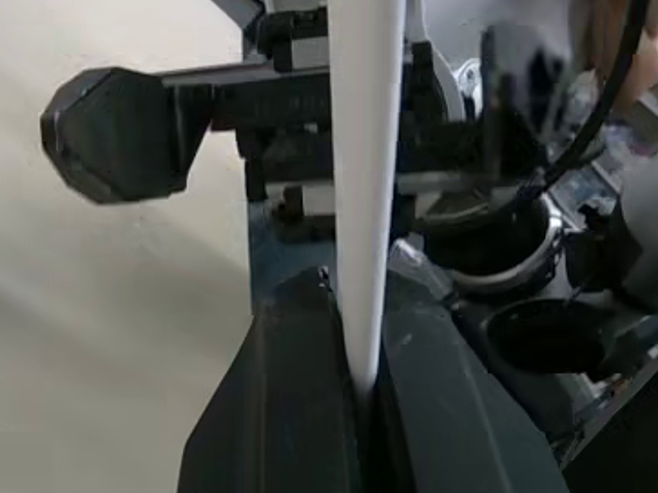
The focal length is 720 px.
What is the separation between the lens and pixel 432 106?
0.624 ft

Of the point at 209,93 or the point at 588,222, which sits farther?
the point at 588,222

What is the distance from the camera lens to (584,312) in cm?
36.6

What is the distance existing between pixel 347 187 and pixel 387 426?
0.021m

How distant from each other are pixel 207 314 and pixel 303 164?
5.30 inches

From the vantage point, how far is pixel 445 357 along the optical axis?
0.229 ft

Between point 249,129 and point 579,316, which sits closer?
point 249,129

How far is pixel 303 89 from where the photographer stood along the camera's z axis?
0.185 meters

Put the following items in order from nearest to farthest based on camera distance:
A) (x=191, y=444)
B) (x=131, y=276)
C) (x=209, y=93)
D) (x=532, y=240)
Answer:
(x=191, y=444), (x=209, y=93), (x=131, y=276), (x=532, y=240)

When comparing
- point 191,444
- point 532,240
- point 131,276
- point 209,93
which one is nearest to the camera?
point 191,444

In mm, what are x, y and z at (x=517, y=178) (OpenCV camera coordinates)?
(51, -19, 197)

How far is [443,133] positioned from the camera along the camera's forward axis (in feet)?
0.626

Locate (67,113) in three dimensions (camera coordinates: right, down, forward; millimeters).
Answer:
(-59, -30, 156)

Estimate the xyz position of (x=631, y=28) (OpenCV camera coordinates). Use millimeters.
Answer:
(98, -71, 232)

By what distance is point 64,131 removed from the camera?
0.156m

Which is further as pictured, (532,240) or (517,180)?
(532,240)

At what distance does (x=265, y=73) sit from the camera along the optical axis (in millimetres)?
188

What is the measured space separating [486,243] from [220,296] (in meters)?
0.129

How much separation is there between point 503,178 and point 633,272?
0.639 ft

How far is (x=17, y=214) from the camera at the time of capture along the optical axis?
251 mm

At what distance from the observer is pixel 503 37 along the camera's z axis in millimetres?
185

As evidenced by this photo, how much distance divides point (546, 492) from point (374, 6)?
0.044 m

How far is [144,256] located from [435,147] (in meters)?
0.153
